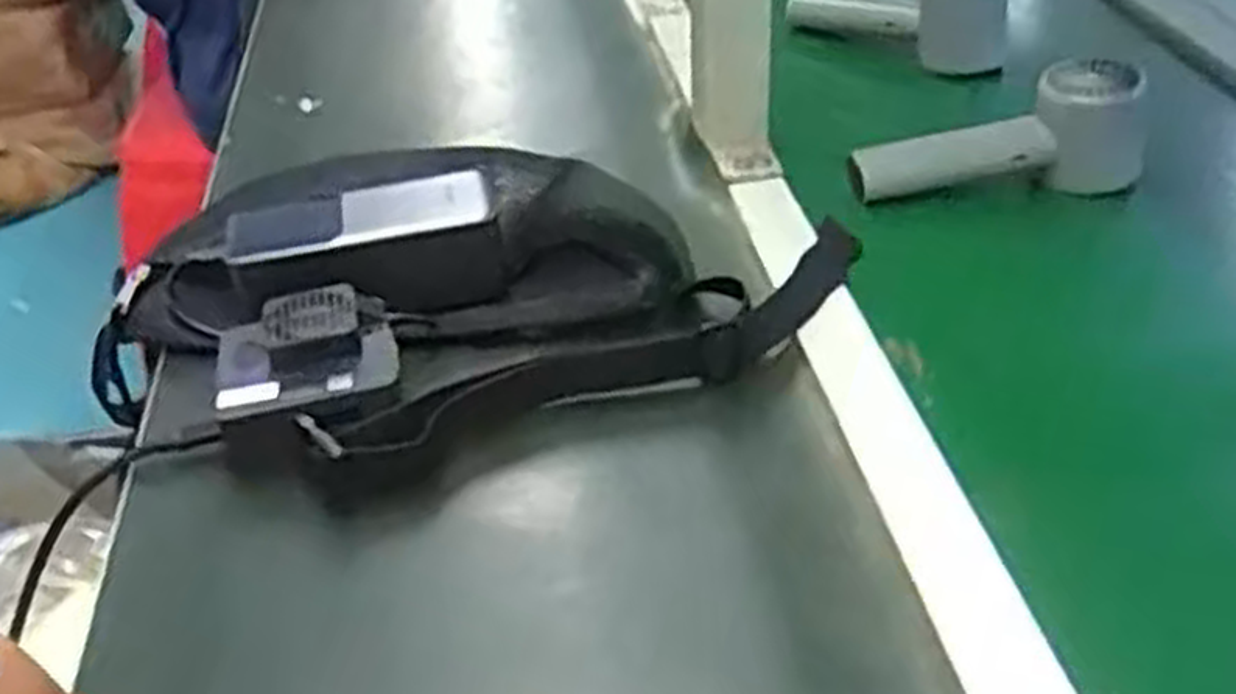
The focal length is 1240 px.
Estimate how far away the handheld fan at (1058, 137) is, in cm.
68.9
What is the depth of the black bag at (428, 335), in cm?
60.6
